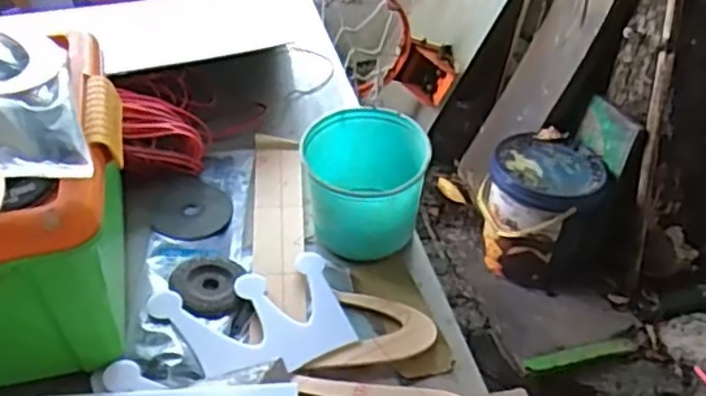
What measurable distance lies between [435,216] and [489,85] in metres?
0.377

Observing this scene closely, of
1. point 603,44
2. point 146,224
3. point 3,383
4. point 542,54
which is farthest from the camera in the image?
point 542,54

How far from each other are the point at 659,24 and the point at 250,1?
0.733 m

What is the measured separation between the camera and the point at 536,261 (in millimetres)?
1504

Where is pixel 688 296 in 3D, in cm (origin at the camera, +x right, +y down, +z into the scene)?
(67.6, 19.8, 151.2)

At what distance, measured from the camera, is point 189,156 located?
0.835m

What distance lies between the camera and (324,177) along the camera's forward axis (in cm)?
76.4

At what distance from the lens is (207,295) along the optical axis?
27.85 inches

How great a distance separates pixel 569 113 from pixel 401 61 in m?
0.418

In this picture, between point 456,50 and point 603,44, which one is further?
point 456,50

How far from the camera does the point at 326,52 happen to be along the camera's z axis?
107.4 centimetres

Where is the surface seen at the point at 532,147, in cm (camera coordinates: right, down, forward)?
(36.0, -10.1, 150.9)

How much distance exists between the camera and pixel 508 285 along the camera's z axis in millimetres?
1550

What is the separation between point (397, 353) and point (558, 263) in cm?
91.6

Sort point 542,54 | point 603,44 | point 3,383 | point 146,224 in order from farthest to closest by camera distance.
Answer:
point 542,54 > point 603,44 > point 146,224 > point 3,383

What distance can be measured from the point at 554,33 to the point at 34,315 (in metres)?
1.264

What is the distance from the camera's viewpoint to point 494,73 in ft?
6.031

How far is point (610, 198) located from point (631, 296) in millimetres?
208

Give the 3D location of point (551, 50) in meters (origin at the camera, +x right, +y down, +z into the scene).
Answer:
(0.412, -0.306, 1.555)

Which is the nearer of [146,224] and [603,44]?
[146,224]

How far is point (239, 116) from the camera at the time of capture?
0.972 metres

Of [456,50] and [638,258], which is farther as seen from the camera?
[456,50]

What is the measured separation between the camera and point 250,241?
0.776 meters
